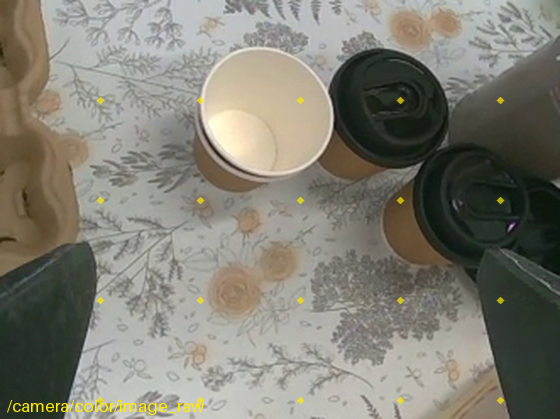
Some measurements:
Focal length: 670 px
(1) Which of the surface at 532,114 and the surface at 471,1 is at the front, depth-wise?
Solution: surface at 532,114
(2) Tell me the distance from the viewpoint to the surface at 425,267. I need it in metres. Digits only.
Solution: 0.550
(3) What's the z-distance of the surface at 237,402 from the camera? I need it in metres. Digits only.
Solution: 0.483
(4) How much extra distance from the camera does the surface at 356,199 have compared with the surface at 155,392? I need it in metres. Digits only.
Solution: 0.076
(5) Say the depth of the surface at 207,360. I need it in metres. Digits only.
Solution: 0.483
